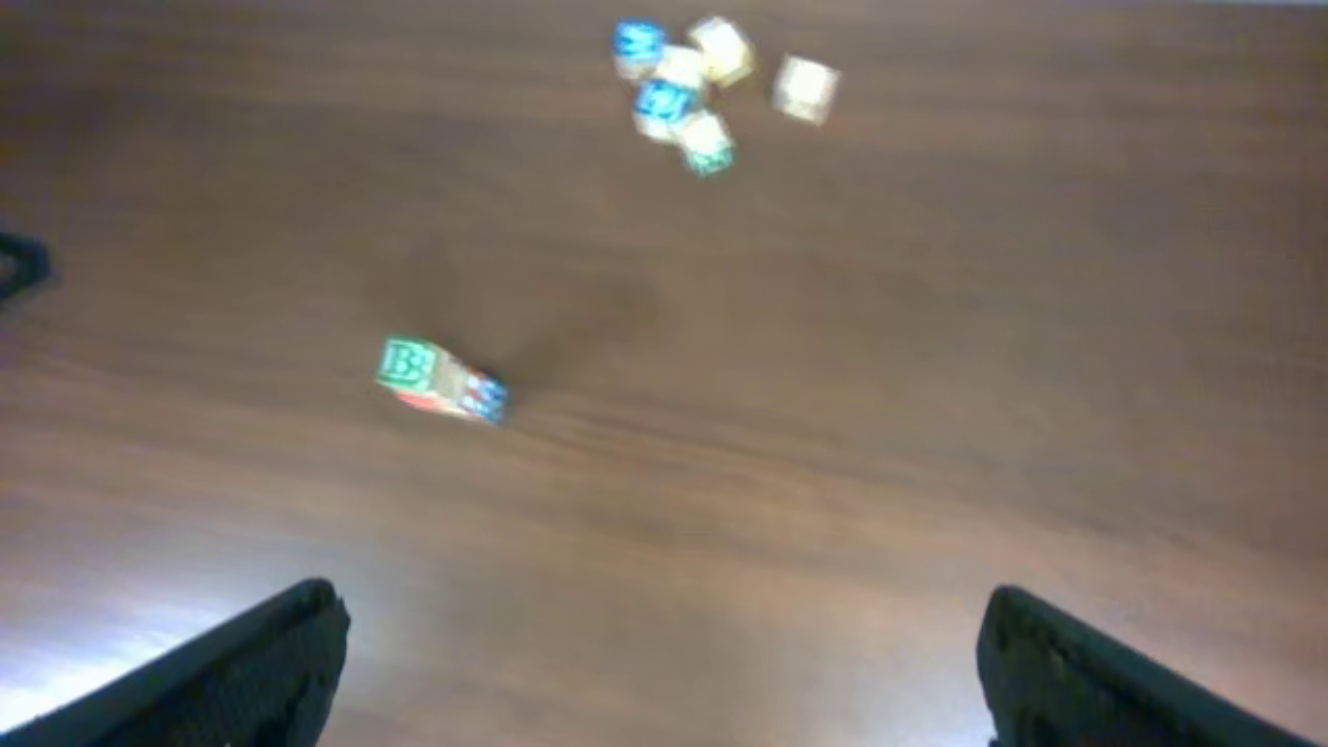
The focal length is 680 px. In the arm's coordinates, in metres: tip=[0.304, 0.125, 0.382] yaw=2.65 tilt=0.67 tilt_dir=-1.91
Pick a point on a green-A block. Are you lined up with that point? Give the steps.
Green-A block: at (407, 364)
Where the gripper would land if lowered straight down: (730, 549)
Error right in the picture ≈ -0.188 m
Error up in the picture ≈ 0.109 m
Picture right, in the arm's axes = (cos(yaw), sin(yaw)) = (cos(2.65), sin(2.65)) = (-0.882, 0.472)
Picture up, in the arm's axes = (-sin(yaw), cos(yaw)) = (-0.472, -0.882)
Move = error right × picture right + error up × picture up = -0.188 × (-0.882, 0.472) + 0.109 × (-0.472, -0.882) = (0.114, -0.185) m
New position = tip + move = (0.304, 0.125) + (0.114, -0.185) = (0.418, -0.060) m
Distance to move = √(0.114² + (-0.185)²) = 0.217 m
Lined up (within 0.02 m)? 0.217 ≥ 0.02, so no
